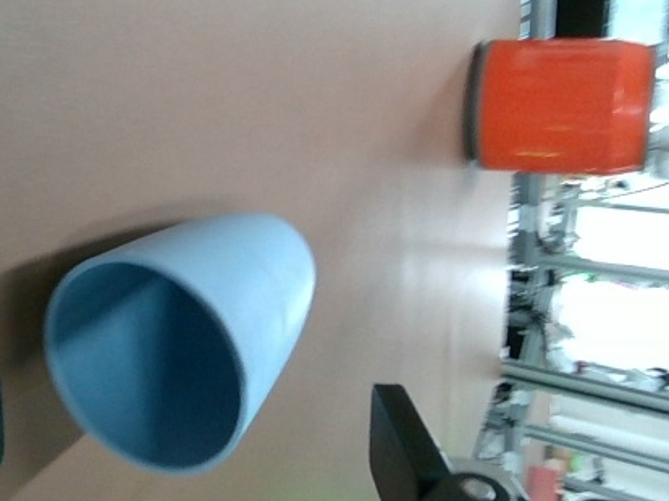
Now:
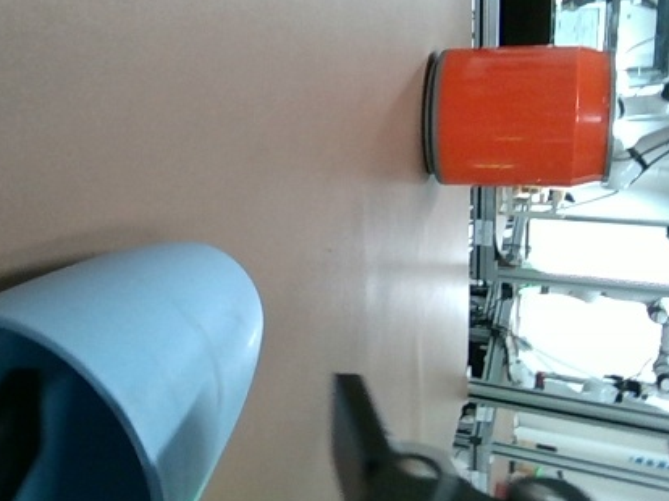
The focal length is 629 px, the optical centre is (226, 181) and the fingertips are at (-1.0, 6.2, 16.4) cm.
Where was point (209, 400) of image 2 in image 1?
[277, 328]
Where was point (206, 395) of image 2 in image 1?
[275, 324]
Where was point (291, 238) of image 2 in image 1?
[337, 215]
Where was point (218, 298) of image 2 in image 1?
[284, 255]
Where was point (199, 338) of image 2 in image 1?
[271, 282]
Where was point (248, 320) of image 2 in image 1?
[304, 275]
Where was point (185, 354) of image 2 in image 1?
[261, 292]
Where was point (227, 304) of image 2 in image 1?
[289, 261]
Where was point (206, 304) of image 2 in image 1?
[274, 258]
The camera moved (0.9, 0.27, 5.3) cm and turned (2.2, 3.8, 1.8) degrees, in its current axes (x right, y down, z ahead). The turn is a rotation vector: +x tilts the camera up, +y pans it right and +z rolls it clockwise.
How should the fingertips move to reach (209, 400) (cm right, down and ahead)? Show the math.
Same point in image 1: (277, 328)
Lens distortion: small
Without the rotation = (277, 328) rotated by (-2.2, -3.8, -1.8) degrees = (240, 352)
Disparity in y = 352 - 400 = -48 px
Pixels from centre = 352 - 181 = 171 px
Depth = (focal length · move down - pixels from centre · move ahead) / disparity = (629 · 0.27 - 171 · 5.3) / (-48) = (169.83 - 906.3) / (-48) = -736.47 / (-48) = 15.3 cm
Right of the camera = (x - centre x) · depth / focal length = (209 - 226) · 15.3 / 629 = -0.4 cm
Down from the camera = (y - centre y) · depth / focal length = (400 - 181) · 15.3 / 629 = 5.3 cm
From the fingertips = (right, down, depth) - fingertips = (-0.4, 5.3, 15.3) - (-1.0, 6.2, 16.4) = (0.6, -0.9, -1.1) cm
Would the fingertips close on that exact spot? yes
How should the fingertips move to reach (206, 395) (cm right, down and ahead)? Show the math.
Same point in image 1: (275, 324)
Lens distortion: small
Without the rotation = (275, 324) rotated by (-2.2, -3.8, -1.8) degrees = (238, 348)
Disparity in y = 348 - 395 = -47 px
Pixels from centre = 348 - 181 = 167 px
Depth = (focal length · move down - pixels from centre · move ahead) / disparity = (629 · 0.27 - 167 · 5.3) / (-47) = (169.83 - 885.1) / (-47) = -715.27 / (-47) = 15.2 cm
Right of the camera = (x - centre x) · depth / focal length = (206 - 226) · 15.2 / 629 = -0.5 cm
Down from the camera = (y - centre y) · depth / focal length = (395 - 181) · 15.2 / 629 = 5.2 cm
From the fingertips = (right, down, depth) - fingertips = (-0.5, 5.2, 15.2) - (-1.0, 6.2, 16.4) = (0.5, -1.0, -1.2) cm
Would the fingertips close on that exact spot? maybe
